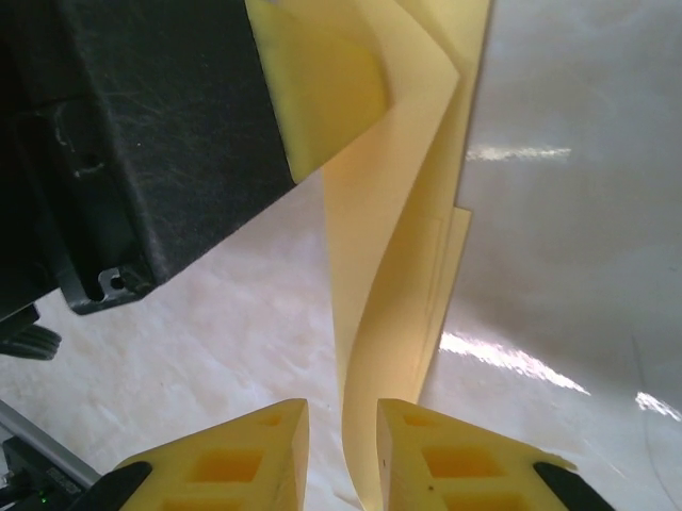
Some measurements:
<question>How much more forward travel do the fingers need to be level with the yellow sheet seen at column 396, row 233 in cm?</question>
<answer>5 cm.</answer>
<question>In order to align with the yellow sheet seen at column 396, row 233, should the arm translate left or right?</question>
<answer>The answer is right.</answer>
<question>wrist view, fingers at the yellow sheet seen at column 396, row 233, up or down?</question>
<answer>Head up to aim at the yellow sheet seen at column 396, row 233.</answer>
